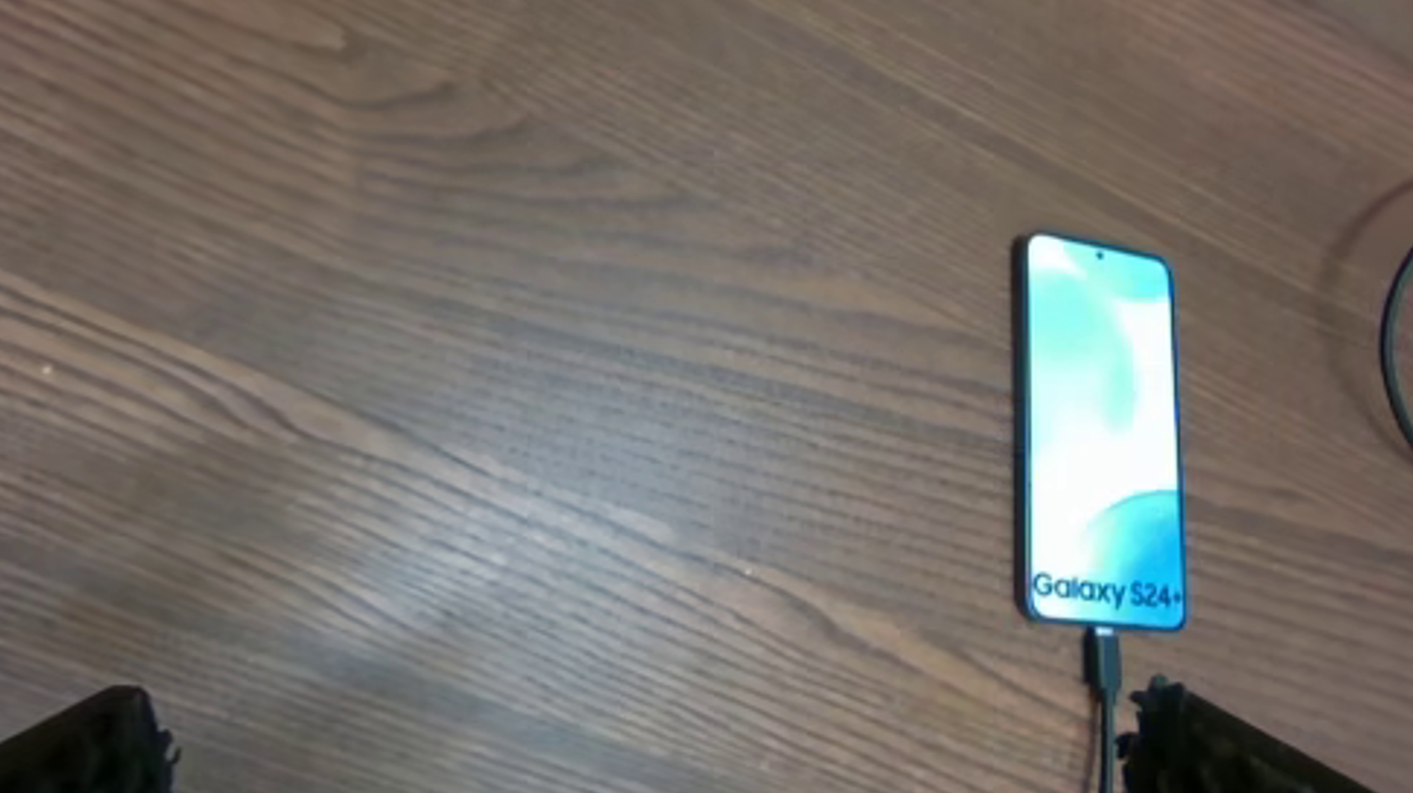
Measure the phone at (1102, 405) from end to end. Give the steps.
True size ≈ 15.6 cm
Edge pixels: (1102, 246), (1102, 625)
Apparent size = 625 - 246 = 379 px
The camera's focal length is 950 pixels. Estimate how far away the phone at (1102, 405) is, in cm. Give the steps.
Distance = focal length · true size / apparent size = 950 · 15.6 / 379 = 39.1 cm
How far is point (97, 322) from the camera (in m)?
0.287
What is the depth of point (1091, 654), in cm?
36.6
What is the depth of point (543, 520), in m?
0.315
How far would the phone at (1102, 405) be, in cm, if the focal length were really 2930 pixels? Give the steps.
Distance = focal length · true size / apparent size = 2930 · 15.6 / 379 = 120.6 cm
